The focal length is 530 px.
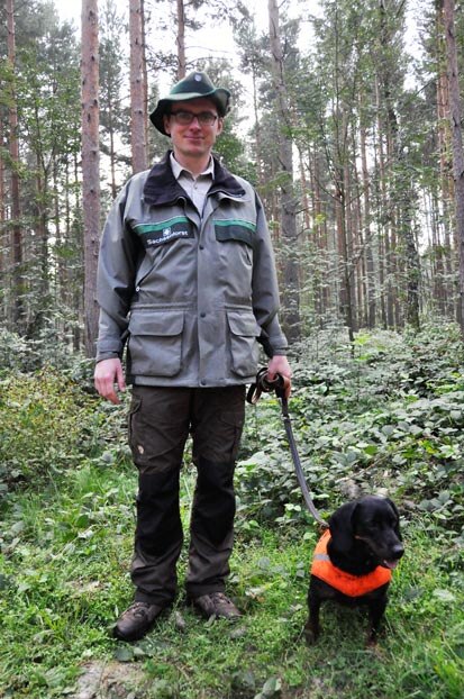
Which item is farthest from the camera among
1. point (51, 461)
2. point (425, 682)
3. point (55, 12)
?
point (55, 12)

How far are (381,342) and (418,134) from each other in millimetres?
4458

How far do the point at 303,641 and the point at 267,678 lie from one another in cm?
27

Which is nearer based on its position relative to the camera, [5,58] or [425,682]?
[425,682]

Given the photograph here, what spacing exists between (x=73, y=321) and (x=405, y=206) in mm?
8243

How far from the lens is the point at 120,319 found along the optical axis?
2.68m

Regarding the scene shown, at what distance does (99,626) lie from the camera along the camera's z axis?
2729 millimetres

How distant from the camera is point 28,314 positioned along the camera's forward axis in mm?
12695

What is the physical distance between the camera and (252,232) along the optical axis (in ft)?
9.18

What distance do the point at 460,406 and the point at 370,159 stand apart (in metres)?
22.8

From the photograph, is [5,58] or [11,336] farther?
[5,58]

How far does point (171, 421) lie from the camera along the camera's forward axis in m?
2.64

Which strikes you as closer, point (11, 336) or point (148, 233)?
point (148, 233)

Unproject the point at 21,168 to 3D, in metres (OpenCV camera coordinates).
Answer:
(-5.32, -4.59, 13.29)

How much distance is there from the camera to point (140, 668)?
7.91 feet

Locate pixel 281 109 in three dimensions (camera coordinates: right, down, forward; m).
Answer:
(1.07, -5.19, 11.37)

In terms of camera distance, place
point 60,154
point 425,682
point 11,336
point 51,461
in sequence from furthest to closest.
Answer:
point 60,154 → point 11,336 → point 51,461 → point 425,682

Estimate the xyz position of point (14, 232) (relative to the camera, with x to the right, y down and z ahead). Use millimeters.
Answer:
(-6305, -3396, 15188)

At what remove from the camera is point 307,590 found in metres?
2.89

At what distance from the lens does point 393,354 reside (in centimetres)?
849

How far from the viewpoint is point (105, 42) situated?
21.0 m

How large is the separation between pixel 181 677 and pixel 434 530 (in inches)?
69.4

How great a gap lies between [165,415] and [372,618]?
134cm
